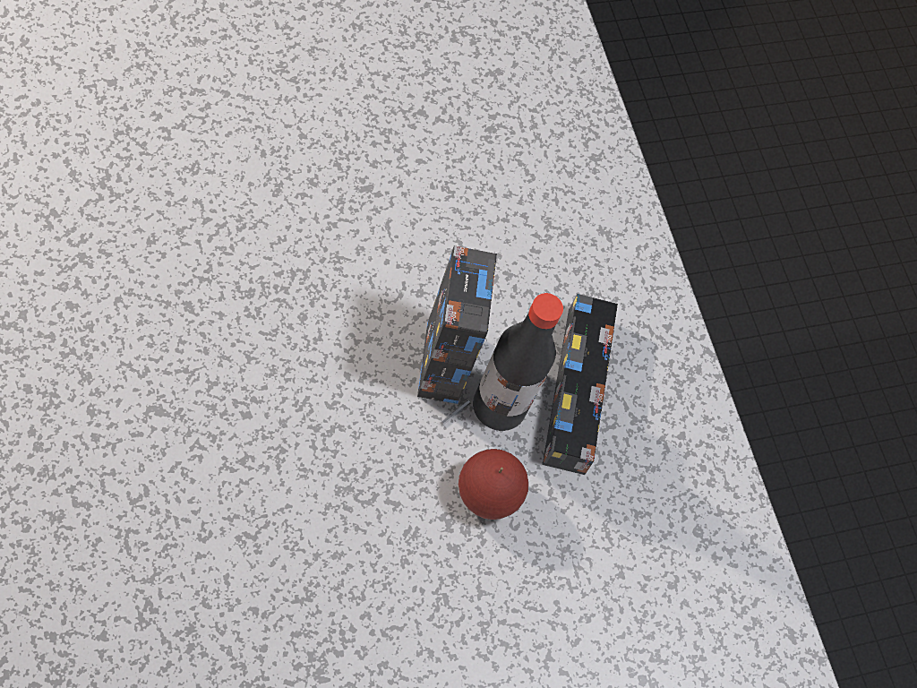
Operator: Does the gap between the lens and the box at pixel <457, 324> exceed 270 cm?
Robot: No.
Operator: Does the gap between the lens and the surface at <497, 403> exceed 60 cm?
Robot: Yes.
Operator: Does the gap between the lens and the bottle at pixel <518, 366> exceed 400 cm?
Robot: No.
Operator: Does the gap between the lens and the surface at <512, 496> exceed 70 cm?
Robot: Yes.
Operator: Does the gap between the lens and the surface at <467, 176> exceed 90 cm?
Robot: Yes.
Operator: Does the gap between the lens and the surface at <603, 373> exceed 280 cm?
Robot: No.
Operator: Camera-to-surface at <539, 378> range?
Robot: 153 cm.
